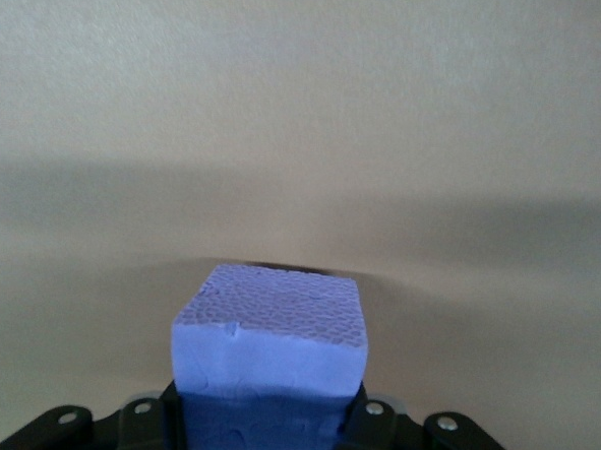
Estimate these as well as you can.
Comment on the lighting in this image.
The lighting is dim and uneven, with soft dark shadows across the background and a shadow over the lower part of the frame.

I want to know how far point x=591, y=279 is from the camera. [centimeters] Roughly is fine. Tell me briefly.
Seen from the camera, point x=591, y=279 lies at a depth of 18 centimeters.

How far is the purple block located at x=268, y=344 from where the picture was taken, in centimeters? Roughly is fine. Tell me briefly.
The distance between the lens and the purple block located at x=268, y=344 is 11 centimeters.

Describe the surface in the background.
It is a plain, smooth greyish-beige surface with nothing else on it.

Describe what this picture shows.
A bluish-purple foam-like block with a textured top sits between the black fingers of a gripper, in front of a plain greyish-beige surface.

